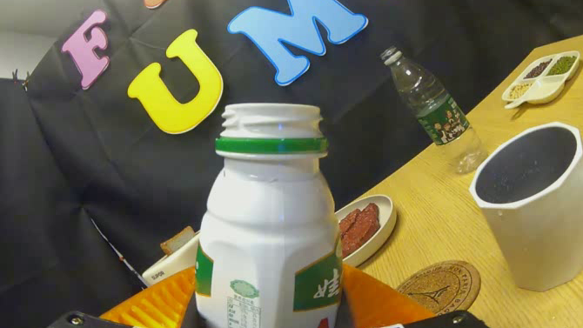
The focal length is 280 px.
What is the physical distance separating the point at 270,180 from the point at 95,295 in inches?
36.70

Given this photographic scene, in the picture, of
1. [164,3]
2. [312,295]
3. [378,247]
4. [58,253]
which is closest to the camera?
[312,295]

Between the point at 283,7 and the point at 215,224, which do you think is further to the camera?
the point at 283,7

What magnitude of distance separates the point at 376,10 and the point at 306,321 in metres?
0.91

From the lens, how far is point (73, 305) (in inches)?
21.72

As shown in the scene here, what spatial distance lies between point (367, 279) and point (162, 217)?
86.9cm

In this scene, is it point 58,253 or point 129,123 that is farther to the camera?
point 129,123

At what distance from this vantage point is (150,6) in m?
0.82

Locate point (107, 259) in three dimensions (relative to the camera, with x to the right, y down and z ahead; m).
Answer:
(-0.604, 0.380, 0.761)

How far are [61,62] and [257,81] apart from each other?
940 millimetres

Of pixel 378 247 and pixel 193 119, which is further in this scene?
pixel 193 119

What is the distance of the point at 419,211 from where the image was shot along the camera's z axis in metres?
0.36

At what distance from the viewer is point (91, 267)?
2.282ft

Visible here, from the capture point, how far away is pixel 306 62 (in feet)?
2.54

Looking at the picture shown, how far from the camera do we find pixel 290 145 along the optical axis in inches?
3.38

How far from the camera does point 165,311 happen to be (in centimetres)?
8.6

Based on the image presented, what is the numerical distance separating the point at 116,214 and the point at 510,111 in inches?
44.79

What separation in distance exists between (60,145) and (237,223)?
1.10 m

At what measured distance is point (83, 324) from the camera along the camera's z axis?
0.06 meters

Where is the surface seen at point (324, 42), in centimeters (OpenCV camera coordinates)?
(10.0, -40.5, 76.0)

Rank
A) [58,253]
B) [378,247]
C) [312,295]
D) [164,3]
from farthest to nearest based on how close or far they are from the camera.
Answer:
[164,3] → [58,253] → [378,247] → [312,295]

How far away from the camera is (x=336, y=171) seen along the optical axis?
79.4 cm

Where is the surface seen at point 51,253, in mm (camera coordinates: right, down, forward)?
(-723, 334, 603)
